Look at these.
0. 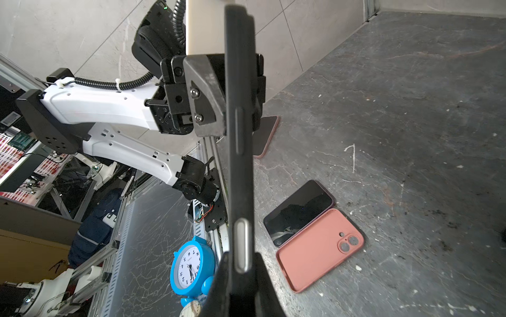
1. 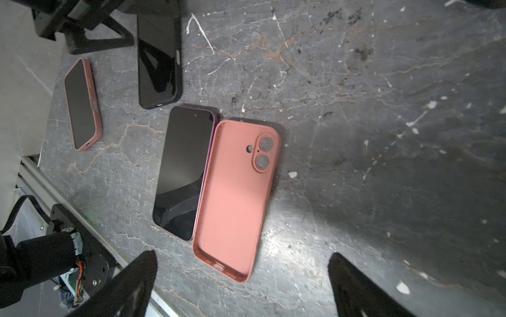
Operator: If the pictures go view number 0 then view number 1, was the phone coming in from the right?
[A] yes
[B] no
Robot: A
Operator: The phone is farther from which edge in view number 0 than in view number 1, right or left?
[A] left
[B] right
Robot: A
